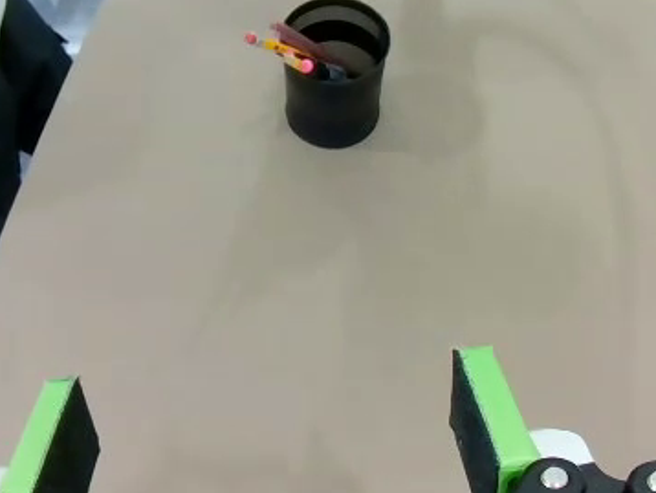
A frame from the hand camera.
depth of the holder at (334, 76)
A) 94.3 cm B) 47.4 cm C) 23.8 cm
B) 47.4 cm
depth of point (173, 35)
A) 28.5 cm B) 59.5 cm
B) 59.5 cm
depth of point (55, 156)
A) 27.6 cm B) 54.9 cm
B) 54.9 cm
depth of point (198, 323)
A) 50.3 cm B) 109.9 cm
A) 50.3 cm
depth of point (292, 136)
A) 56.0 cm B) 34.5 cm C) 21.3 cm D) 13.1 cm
A) 56.0 cm
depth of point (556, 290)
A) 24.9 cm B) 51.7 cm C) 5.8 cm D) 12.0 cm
B) 51.7 cm
